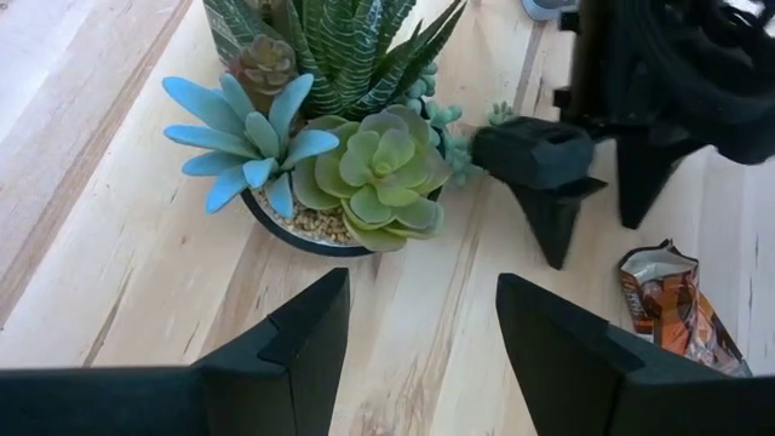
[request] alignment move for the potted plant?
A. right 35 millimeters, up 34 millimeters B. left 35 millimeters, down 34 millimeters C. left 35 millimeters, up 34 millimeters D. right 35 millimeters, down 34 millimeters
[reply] C
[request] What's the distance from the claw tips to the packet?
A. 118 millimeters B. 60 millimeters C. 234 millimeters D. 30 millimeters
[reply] C
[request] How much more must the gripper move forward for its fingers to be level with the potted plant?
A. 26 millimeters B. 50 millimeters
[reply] B
